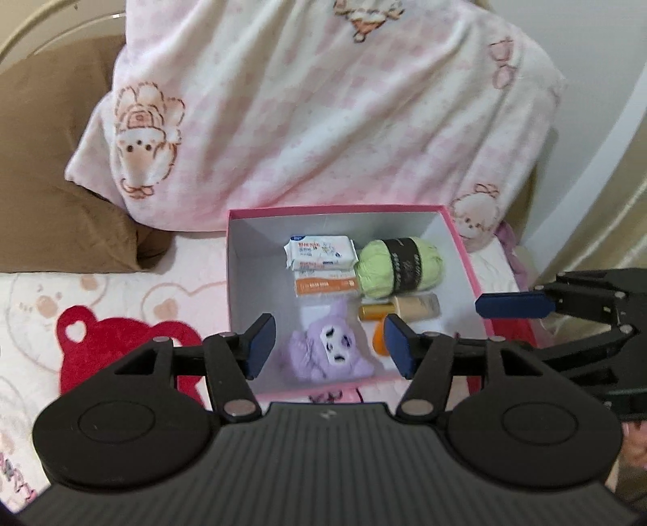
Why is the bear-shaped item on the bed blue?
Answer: It isn't blue; the bear-shaped item is red.
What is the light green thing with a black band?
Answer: A ball of yarn
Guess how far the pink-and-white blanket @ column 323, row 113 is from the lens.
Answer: 32.2 cm.
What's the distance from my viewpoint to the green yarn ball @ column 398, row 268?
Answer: 37.7 cm.
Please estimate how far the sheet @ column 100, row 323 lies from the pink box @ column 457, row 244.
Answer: 49.6 cm.
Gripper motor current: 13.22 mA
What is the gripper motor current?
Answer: 13.22 mA
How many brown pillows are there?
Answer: There is one brown pillow.
